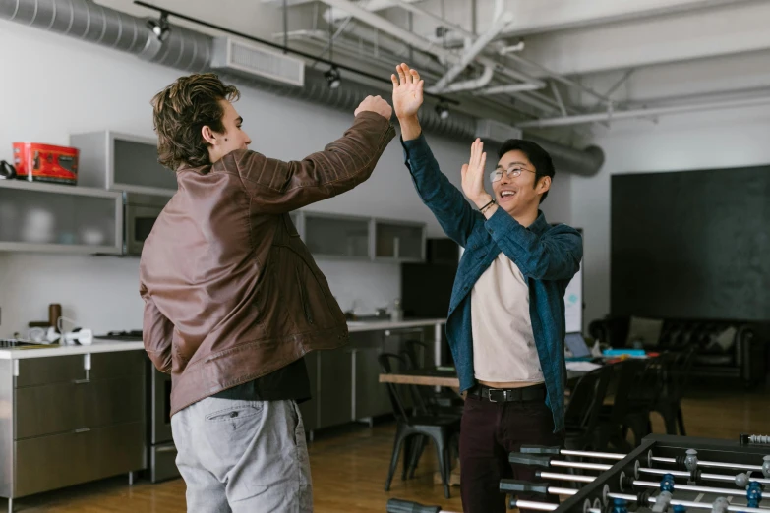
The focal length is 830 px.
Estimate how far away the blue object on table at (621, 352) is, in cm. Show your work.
Endpoints: (602, 352), (645, 352)
Physical span ≈ 33.8 cm
Span in the image = 645 − 602 = 43 px
Distance from the camera = focal length × physical span / span in the image = 830 × 33.8 / 43 = 652.4 cm
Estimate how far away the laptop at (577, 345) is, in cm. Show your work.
Endpoints: (577, 332), (577, 358)
Physical span ≈ 18.3 cm
Span in the image = 358 − 332 = 26 px
Distance from the camera = focal length × physical span / span in the image = 830 × 18.3 / 26 = 584.2 cm
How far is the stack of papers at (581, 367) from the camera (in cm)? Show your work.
Endpoints: (565, 365), (602, 365)
Physical span ≈ 22.6 cm
Span in the image = 602 − 565 = 37 px
Distance from the camera = focal length × physical span / span in the image = 830 × 22.6 / 37 = 507.0 cm
